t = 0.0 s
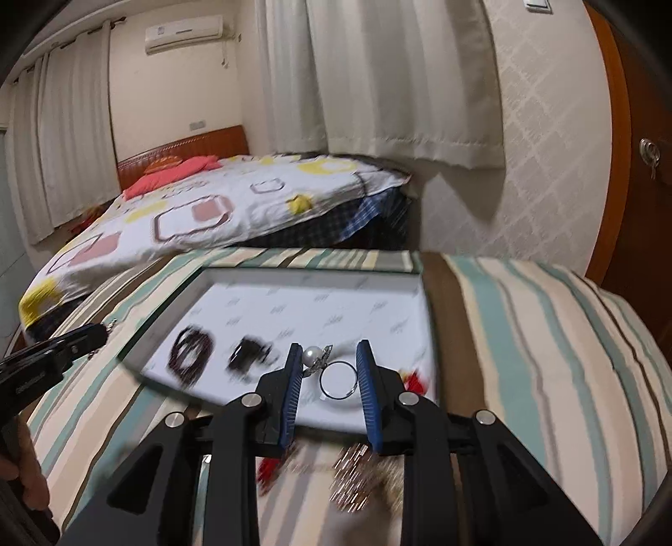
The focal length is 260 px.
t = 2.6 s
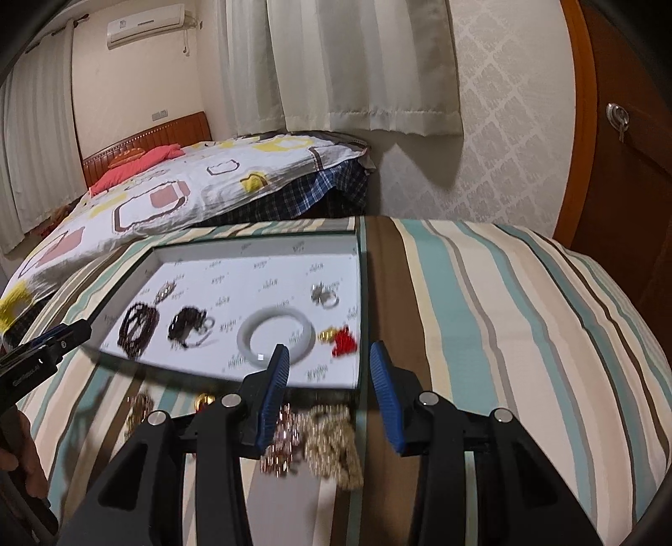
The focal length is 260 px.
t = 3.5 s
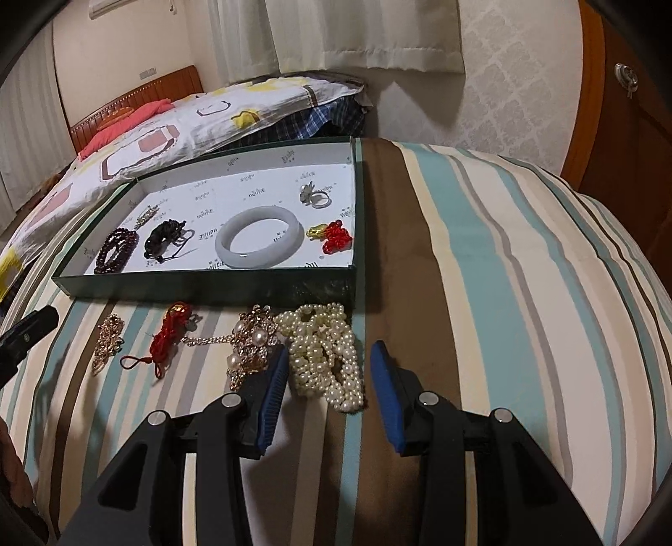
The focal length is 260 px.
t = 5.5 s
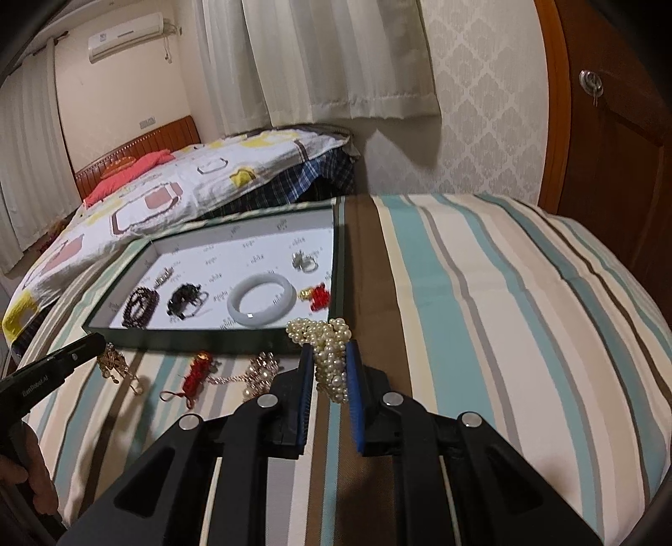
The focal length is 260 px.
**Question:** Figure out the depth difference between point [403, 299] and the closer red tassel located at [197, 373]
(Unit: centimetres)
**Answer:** About 4.1 centimeters.

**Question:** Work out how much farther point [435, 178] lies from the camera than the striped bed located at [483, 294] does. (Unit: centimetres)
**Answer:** About 54.0 centimeters.

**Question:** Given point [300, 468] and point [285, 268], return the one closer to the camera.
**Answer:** Point [300, 468].

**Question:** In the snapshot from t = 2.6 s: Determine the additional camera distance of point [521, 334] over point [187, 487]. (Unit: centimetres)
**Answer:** About 7.9 centimeters.

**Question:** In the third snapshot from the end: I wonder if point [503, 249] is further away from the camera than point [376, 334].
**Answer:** Yes.

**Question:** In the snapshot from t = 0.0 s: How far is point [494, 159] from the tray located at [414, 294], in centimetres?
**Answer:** About 58.6 centimeters.

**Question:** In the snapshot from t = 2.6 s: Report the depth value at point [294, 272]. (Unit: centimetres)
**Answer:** About 31.1 centimeters.

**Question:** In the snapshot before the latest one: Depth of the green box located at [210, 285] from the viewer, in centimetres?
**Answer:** About 14.1 centimeters.

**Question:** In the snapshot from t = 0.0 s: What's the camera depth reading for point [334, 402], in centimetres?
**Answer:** About 20.9 centimeters.

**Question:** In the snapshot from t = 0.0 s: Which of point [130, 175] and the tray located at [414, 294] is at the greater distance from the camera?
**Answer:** Point [130, 175].

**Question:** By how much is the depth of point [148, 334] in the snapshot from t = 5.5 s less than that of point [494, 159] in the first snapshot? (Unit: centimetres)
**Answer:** 36.2 centimeters.

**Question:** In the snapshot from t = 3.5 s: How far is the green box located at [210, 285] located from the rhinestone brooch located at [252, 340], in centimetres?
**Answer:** About 4.5 centimeters.

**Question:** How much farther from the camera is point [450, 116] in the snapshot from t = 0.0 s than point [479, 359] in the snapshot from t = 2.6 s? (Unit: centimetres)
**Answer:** 37.1 centimeters.

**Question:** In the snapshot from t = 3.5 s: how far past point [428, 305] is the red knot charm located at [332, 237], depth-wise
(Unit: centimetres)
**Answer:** About 3.8 centimeters.

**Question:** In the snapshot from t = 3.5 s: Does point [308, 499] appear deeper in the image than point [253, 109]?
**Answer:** No.

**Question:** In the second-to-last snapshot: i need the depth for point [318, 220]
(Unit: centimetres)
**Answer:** About 20.9 centimeters.

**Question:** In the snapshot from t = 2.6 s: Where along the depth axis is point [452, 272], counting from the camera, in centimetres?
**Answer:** About 28.3 centimeters.

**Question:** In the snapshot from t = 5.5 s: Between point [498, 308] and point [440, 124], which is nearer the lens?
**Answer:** Point [498, 308].

